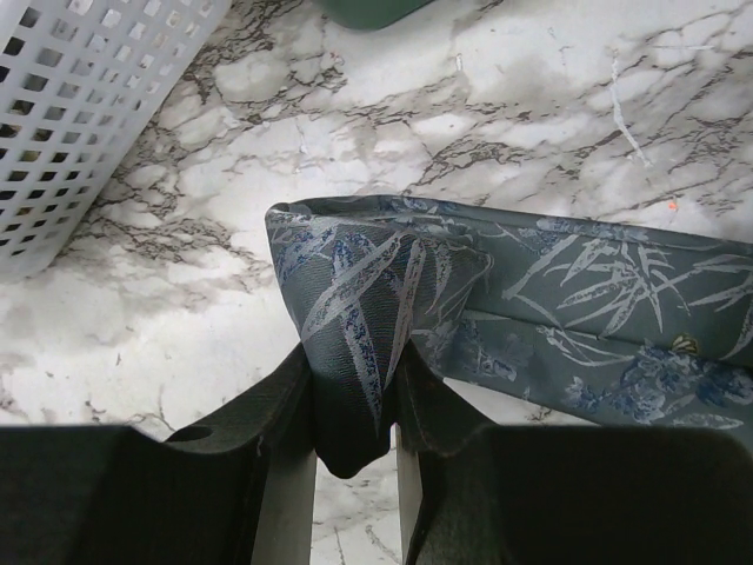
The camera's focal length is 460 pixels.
Please say distance from gripper finger tip until the white basket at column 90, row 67. Give it in cm. Digits only. -> 14
